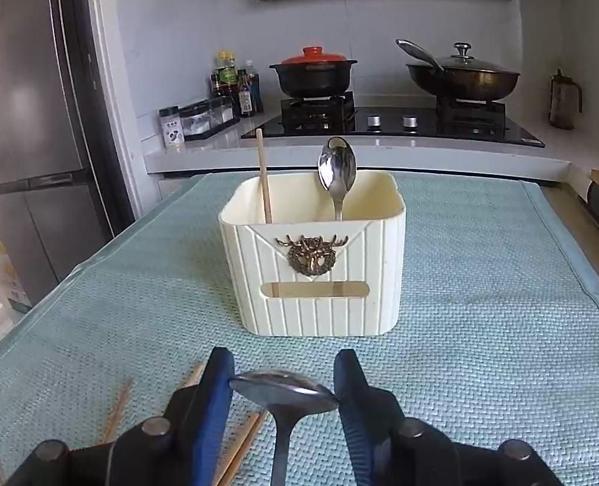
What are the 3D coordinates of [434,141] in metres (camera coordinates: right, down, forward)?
(0.294, -0.221, 0.735)

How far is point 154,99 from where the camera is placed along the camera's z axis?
90.3 centimetres

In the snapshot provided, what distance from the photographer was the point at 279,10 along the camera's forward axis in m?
1.121

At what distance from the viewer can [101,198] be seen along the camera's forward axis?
918 millimetres

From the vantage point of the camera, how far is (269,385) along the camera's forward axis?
4.13 inches

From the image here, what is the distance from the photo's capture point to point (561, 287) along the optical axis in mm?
363

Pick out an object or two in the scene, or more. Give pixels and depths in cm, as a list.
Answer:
- black hob (391, 125): 84.9 cm
- holder (312, 315): 33.3 cm
- grey refrigerator (15, 112): 87.7 cm
- spoon (282, 393): 10.4 cm

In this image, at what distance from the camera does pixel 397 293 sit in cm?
32.4

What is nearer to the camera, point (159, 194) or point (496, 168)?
point (496, 168)

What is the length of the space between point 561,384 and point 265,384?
0.986 feet

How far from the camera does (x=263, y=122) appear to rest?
1.086 m

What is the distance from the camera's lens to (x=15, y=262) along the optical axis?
4.300 feet

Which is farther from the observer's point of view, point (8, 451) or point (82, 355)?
point (82, 355)

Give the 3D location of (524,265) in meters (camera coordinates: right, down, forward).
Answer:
(0.297, 0.026, 0.413)

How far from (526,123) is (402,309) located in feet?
3.111

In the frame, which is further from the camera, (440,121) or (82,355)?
(440,121)

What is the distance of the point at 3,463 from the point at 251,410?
0.253m

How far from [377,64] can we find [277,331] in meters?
1.104
